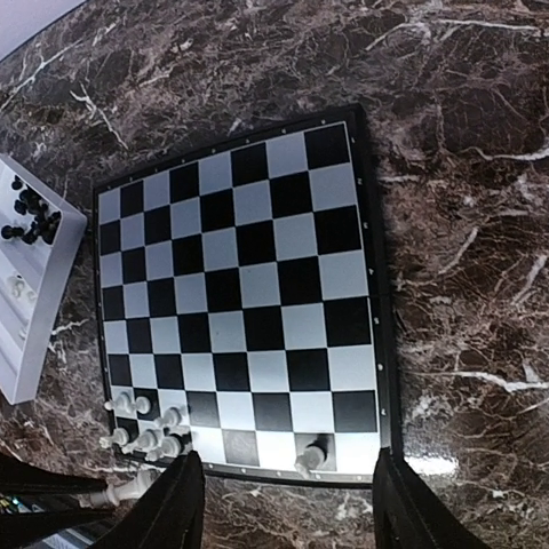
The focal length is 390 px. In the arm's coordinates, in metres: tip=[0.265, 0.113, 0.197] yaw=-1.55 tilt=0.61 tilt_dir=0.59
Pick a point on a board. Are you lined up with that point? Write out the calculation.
Board: pixel (245, 308)
Spot straight below the gripper: (379, 365)
Error right in the picture ≈ -0.100 m
Error up in the picture ≈ 0.038 m
Picture right, in the arm's axes = (cos(yaw), sin(yaw)) = (cos(-1.55), sin(-1.55)) = (0.021, -1.000)
Picture up, in the arm's axes = (-sin(yaw), cos(yaw)) = (1.000, 0.021)
Move = error right · picture right + error up · picture up = -0.100 · (0.021, -1.000) + 0.038 · (1.000, 0.021) = (0.036, 0.101) m
Target = tip + move = (0.265, 0.113) + (0.036, 0.101) = (0.301, 0.214) m
Distance to move = √(0.036² + 0.101²) = 0.107 m
Lined up (within 0.02 m)? 0.107 ≥ 0.02, so no
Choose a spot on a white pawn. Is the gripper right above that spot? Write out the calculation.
White pawn: pixel (172, 418)
Spot straight below the gripper: (379, 365)
Error right in the picture ≈ -0.171 m
Error up in the picture ≈ -0.056 m
Picture right, in the arm's axes = (cos(yaw), sin(yaw)) = (cos(-1.55), sin(-1.55)) = (0.021, -1.000)
Picture up, in the arm's axes = (-sin(yaw), cos(yaw)) = (1.000, 0.021)
Move = error right · picture right + error up · picture up = -0.171 · (0.021, -1.000) + (-0.056) · (1.000, 0.021) = (-0.060, 0.170) m
Target = tip + move = (0.265, 0.113) + (-0.060, 0.170) = (0.205, 0.283) m
Distance to move = √((-0.060)² + 0.170²) = 0.180 m
Lined up (within 0.02 m)? 0.180 ≥ 0.02, so no
